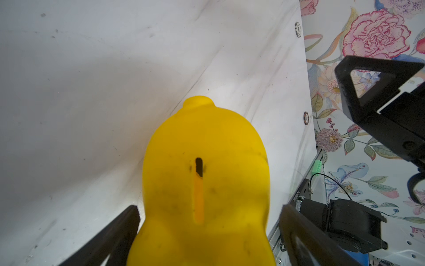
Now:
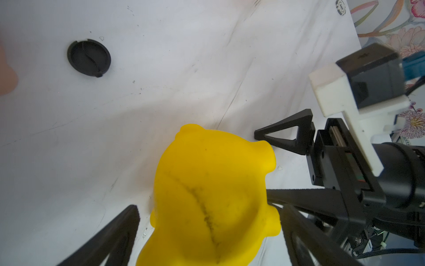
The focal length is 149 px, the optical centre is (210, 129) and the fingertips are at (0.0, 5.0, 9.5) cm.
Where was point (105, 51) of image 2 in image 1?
out of view
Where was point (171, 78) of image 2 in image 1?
[114, 33]
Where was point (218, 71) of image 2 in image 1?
[181, 46]
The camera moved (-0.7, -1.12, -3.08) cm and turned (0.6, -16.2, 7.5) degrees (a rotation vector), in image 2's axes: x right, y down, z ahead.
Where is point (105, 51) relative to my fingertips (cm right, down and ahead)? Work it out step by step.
Same point in image 1: out of view, so can't triangulate
Depth by eye ≈ 15.6 cm
Right of the camera ≈ -11.0 cm
Down from the camera ≈ -7.6 cm
From the fingertips = (right, down, depth) - fingertips = (-11.0, -7.6, 15.6) - (0.0, 5.0, 9.5) = (-11.0, -12.6, 6.1) cm
Would the fingertips close on that exact spot? no
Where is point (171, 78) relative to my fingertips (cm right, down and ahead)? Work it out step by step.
Same point in image 1: (114, 33)
Lens distortion: small
Without the rotation = (114, 33) rotated by (-0.6, 16.2, -7.5) degrees = (156, 57)
Disparity in y = 57 - 78 = -21 px
Pixels from centre = 57 - 129 = -72 px
Depth = (focal length × move down - pixels from centre × move ahead) / disparity = (149 × (-1.12) - (-72) × (-3.08)) / (-21) = (-166.88 - 221.76) / (-21) = -388.64 / (-21) = 18.5 cm
Right of the camera ≈ -4.8 cm
Down from the camera ≈ -5.9 cm
From the fingertips = (right, down, depth) - fingertips = (-4.8, -5.9, 18.5) - (0.0, 5.0, 9.5) = (-4.8, -10.9, 9.0) cm
Would the fingertips close on that exact spot? no
